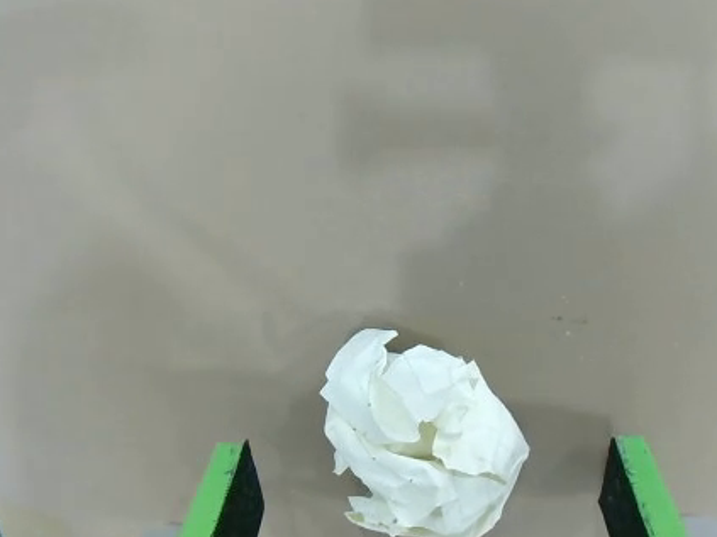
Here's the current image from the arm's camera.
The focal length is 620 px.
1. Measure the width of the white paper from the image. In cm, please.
Approx. 4.3 centimetres
